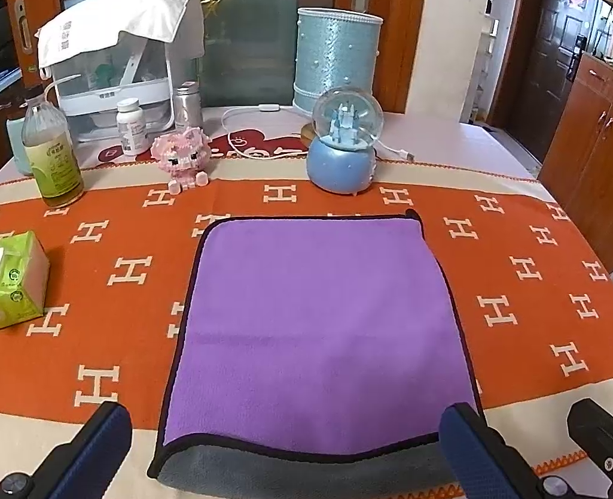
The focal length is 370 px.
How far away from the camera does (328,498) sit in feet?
0.764

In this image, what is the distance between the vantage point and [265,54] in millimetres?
777

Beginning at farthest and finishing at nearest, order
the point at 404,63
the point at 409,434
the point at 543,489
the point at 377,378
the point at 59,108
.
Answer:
the point at 404,63, the point at 59,108, the point at 377,378, the point at 409,434, the point at 543,489

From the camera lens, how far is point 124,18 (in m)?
0.484

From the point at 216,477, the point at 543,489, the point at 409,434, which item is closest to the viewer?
the point at 543,489

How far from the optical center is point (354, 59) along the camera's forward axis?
51.9 centimetres

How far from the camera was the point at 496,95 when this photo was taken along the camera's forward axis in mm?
2845

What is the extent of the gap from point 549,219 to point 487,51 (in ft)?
9.161

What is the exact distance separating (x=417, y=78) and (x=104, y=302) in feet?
2.628

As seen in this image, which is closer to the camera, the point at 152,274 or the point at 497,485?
the point at 497,485

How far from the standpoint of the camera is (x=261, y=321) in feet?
1.166

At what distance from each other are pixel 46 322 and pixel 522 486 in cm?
43.6

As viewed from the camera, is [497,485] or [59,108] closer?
[497,485]

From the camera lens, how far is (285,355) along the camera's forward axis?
1.081 ft

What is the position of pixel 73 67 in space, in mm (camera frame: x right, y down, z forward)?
(-444, -382, 558)

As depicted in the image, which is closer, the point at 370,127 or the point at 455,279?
the point at 455,279

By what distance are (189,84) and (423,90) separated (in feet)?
1.790

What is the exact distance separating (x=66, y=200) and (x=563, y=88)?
10.643ft

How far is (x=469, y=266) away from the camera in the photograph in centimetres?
45.1

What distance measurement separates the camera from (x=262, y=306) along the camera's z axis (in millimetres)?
369

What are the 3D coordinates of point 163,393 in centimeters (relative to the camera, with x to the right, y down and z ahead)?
(-12.7, 12.6, 29.2)

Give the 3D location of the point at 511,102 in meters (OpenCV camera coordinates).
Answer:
(1.904, -1.425, 2.869)

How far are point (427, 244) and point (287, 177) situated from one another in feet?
0.763
